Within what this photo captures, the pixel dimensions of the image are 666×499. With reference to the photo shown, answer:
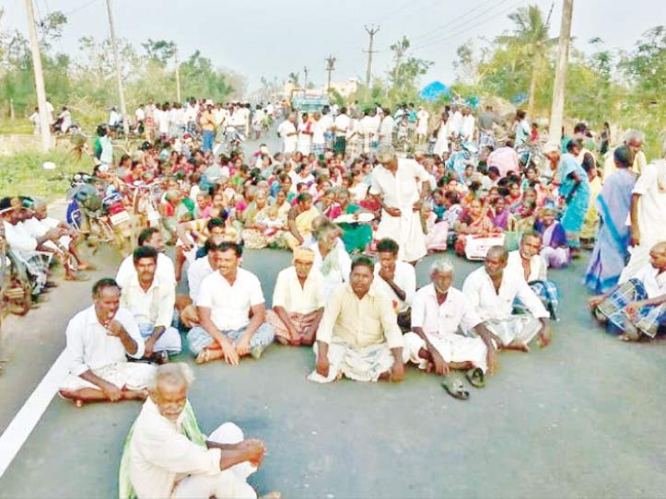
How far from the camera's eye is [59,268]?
8.15m

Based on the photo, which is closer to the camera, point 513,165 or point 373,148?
point 513,165

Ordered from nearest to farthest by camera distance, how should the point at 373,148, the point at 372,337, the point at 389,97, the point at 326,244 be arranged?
the point at 372,337
the point at 326,244
the point at 373,148
the point at 389,97

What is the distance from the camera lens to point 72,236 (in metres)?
8.03

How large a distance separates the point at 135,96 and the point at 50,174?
86.9 feet

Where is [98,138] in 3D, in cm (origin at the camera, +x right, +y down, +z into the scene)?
(-469, -221, 1263)

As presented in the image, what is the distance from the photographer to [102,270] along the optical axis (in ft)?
26.8

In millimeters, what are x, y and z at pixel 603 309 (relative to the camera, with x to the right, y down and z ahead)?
(2691, 600, 6326)

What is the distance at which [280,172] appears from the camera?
10.9m

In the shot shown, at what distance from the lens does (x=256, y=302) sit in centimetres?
557

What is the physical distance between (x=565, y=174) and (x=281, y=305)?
5109 mm

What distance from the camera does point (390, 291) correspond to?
597 cm

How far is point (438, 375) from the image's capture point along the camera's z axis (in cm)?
521

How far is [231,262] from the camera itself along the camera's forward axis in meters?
5.35

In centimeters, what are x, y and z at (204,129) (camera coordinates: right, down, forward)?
(-406, -378, 1994)

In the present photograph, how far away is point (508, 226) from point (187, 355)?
17.7 feet

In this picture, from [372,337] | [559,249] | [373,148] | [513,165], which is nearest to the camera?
[372,337]

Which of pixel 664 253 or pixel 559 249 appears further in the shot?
pixel 559 249

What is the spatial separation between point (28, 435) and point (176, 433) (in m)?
1.74

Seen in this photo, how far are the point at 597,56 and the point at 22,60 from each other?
28685mm

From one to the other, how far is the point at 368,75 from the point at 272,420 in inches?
1722

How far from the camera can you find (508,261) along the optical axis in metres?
5.84

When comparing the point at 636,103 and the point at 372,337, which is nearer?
the point at 372,337
